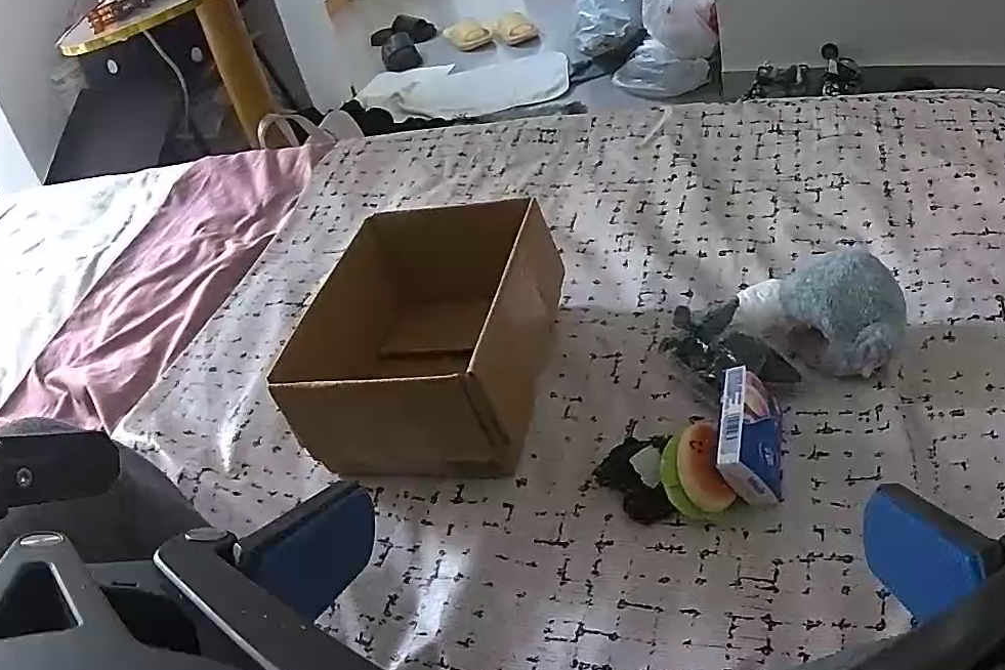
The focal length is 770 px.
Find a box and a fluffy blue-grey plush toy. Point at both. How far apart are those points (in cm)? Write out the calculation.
Box: at (364, 398), depth ≈ 43.4 cm
Fluffy blue-grey plush toy: at (841, 309), depth ≈ 47.4 cm
Difference in the image plane ≈ 29.7 cm
Depth difference = 47.4 − 43.4 = 4.0 cm
Straight-line distance = √(difference in the image plane² + depth difference²) = √(29.7² + 4.0²) = 30.0 cm
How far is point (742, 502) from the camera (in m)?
0.441
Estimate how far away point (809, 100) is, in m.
0.781
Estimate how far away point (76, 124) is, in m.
1.340
